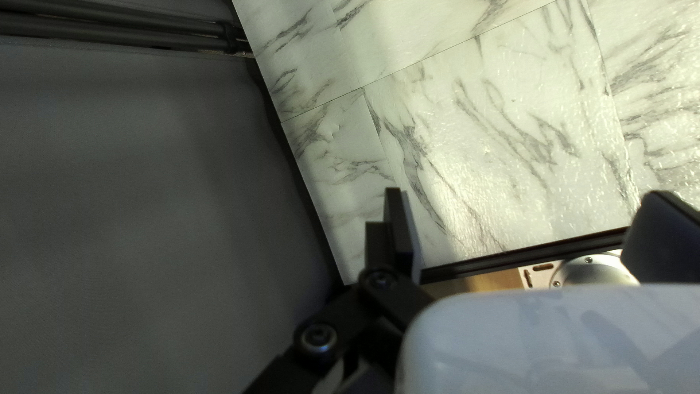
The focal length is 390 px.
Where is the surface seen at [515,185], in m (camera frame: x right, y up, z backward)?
(0.235, 0.030, -0.566)

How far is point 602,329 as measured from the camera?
0.069 meters

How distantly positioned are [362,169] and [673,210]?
528 millimetres

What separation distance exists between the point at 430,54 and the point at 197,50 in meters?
0.340

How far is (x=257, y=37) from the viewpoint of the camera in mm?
645

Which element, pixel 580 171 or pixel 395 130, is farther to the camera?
pixel 395 130

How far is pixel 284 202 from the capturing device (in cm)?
65.8

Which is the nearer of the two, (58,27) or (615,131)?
(58,27)

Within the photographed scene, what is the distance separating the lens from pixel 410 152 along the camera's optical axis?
0.608 m

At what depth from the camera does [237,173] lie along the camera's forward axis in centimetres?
58.4

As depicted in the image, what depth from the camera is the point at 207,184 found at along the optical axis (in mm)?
532

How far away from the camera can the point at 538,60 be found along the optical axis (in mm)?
512

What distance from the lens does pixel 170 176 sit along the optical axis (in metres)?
0.485

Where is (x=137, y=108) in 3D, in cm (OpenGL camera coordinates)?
(-25.7, 11.8, -47.2)

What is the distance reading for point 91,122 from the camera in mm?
418

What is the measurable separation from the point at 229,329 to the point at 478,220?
0.386 m

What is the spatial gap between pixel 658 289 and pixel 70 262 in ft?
1.423

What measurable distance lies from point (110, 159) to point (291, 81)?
314 millimetres

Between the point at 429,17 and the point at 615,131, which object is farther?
the point at 429,17

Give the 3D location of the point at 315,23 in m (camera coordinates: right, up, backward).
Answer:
(-0.056, 0.280, -0.604)

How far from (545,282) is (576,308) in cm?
58.0

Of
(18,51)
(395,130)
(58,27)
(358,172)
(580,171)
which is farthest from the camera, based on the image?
(358,172)

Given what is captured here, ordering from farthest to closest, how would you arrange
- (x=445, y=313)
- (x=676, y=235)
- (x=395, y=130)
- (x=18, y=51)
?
1. (x=395, y=130)
2. (x=18, y=51)
3. (x=676, y=235)
4. (x=445, y=313)
